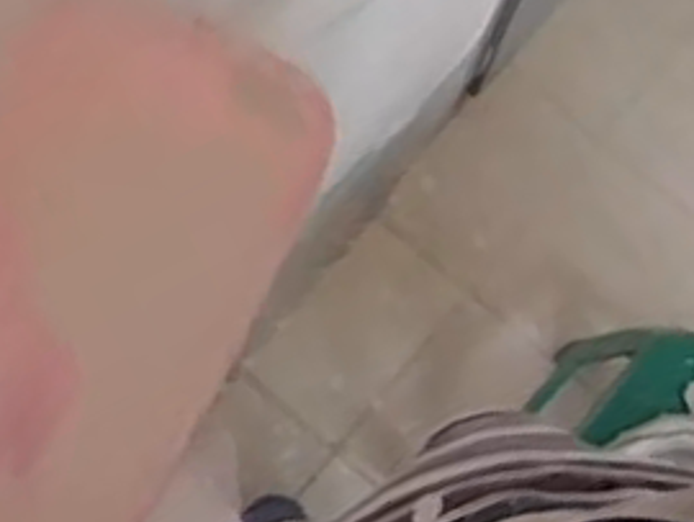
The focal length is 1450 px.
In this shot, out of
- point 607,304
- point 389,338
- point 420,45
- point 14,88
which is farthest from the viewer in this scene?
point 607,304

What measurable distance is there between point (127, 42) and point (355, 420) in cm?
157.9

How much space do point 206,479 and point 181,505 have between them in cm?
4.9

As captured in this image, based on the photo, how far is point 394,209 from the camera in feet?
7.063

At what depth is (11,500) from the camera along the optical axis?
491mm

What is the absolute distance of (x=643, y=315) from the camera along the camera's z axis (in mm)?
2264

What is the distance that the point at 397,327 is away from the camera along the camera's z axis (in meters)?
2.018

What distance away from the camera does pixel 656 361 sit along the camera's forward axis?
63.63 inches

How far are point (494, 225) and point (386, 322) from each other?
284 mm

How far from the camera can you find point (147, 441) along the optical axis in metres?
0.505

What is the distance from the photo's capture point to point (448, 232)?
2.182m

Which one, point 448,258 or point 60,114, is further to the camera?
point 448,258

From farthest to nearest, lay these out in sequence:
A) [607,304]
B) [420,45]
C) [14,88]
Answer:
[607,304] → [420,45] → [14,88]

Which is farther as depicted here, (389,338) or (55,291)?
(389,338)

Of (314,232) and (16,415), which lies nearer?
(16,415)

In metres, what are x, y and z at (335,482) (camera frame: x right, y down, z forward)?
(-0.016, 0.315, 2.059)

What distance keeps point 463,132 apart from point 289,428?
0.527 meters

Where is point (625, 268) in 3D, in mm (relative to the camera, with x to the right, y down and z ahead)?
(427, 13, 2268)

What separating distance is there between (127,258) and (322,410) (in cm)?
154.6

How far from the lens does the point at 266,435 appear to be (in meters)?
2.016

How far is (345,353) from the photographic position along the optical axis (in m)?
2.021

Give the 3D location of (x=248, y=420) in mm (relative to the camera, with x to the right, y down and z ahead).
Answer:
(-138, 222, 2009)
